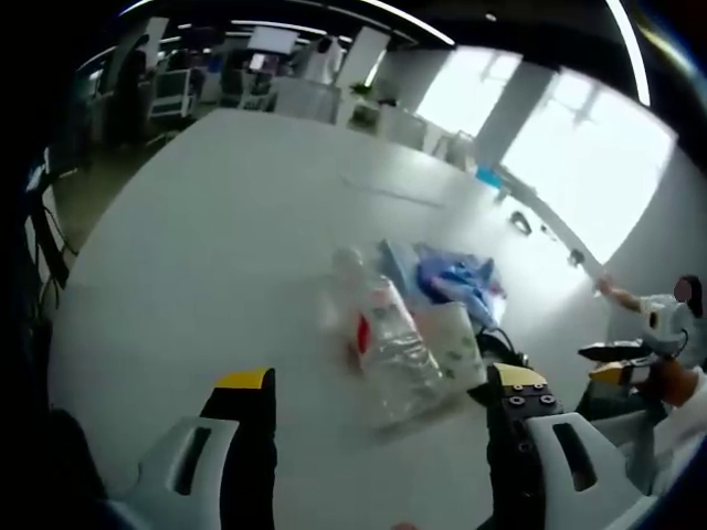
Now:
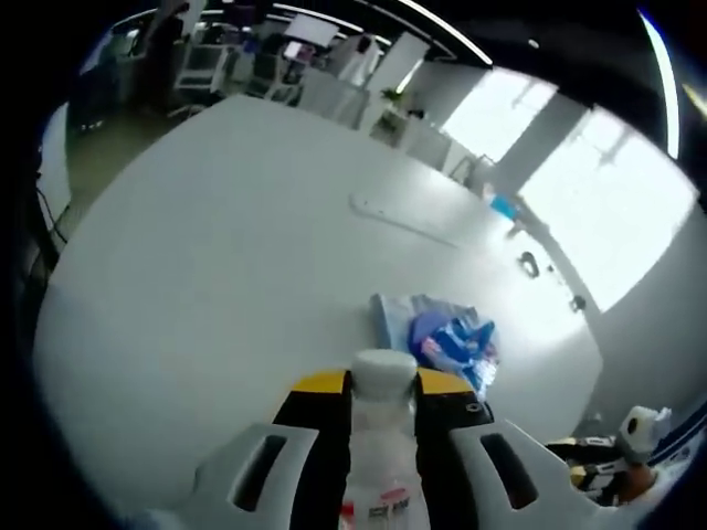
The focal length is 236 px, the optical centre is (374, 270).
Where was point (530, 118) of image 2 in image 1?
[500, 90]
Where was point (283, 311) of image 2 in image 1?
[302, 267]
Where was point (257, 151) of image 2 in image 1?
[250, 150]
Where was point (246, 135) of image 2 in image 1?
[236, 139]
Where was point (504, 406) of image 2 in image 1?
[521, 341]
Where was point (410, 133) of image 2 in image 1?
[385, 121]
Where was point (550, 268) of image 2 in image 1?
[543, 227]
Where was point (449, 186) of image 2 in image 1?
[432, 162]
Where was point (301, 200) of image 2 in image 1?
[299, 183]
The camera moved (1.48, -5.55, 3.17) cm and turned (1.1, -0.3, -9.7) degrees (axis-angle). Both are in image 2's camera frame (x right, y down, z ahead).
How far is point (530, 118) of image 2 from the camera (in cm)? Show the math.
Match in image 1: (500, 90)
Lens distortion: too large to triangulate
Depth ≈ 218.4 cm
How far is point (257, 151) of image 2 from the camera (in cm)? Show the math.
Match in image 1: (250, 150)
Lens distortion: too large to triangulate
Depth ≈ 39.2 cm
